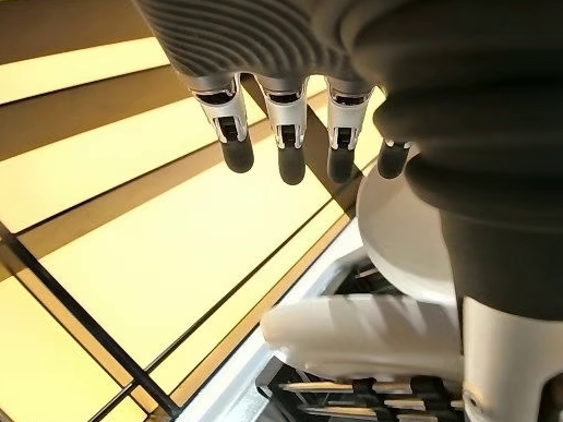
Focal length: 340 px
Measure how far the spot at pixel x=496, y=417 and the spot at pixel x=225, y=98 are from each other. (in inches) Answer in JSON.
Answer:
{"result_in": 5.3}
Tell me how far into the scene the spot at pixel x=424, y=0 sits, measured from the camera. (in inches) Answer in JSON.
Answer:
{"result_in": 2.1}
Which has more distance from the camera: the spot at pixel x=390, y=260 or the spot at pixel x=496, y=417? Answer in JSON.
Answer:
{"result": "spot at pixel x=390, y=260"}
